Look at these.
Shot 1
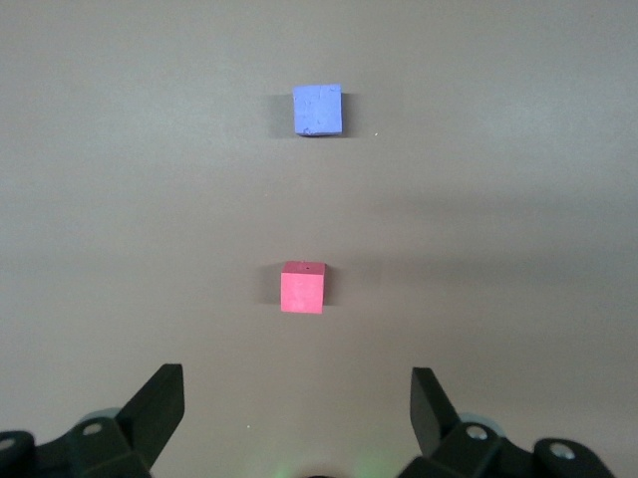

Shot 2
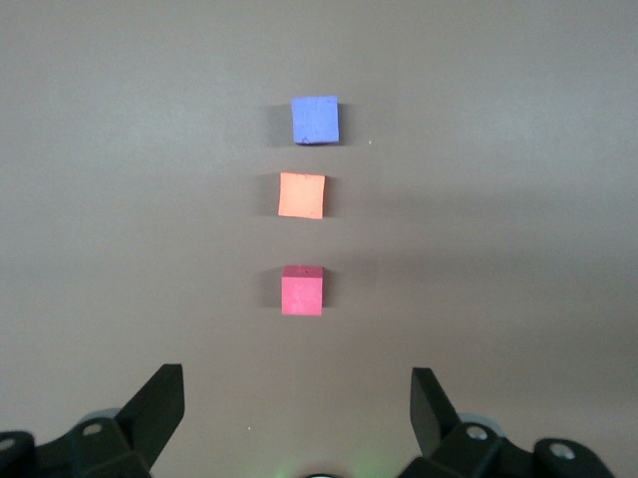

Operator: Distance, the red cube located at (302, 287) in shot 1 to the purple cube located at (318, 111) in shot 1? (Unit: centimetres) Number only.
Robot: 24.1
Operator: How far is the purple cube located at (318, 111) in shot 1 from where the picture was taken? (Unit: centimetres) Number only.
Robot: 49.7
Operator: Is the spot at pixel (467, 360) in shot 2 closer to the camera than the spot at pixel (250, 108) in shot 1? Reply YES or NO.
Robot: NO
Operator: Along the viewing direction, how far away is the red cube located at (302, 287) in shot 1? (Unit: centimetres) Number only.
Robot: 55.2
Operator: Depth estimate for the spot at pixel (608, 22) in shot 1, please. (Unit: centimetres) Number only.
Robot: 51.6
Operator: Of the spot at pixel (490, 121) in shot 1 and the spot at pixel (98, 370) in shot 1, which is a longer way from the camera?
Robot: spot at pixel (98, 370) in shot 1
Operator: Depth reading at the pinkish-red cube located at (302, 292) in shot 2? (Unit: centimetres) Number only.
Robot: 57.3
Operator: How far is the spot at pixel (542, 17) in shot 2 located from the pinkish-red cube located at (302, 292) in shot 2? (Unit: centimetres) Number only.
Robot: 52.7
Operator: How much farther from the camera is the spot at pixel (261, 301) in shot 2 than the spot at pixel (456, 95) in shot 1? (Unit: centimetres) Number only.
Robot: 9.4
